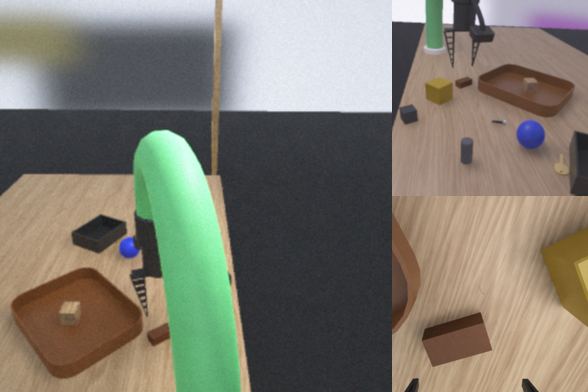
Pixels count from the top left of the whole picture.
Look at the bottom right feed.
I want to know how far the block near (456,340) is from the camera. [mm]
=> 161 millimetres
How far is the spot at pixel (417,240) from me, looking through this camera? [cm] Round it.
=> 15 centimetres
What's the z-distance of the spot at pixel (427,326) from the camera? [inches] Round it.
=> 7 inches
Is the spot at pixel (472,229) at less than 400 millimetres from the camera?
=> Yep
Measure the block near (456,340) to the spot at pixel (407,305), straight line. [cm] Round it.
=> 5 centimetres
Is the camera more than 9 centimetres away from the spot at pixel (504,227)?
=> Yep
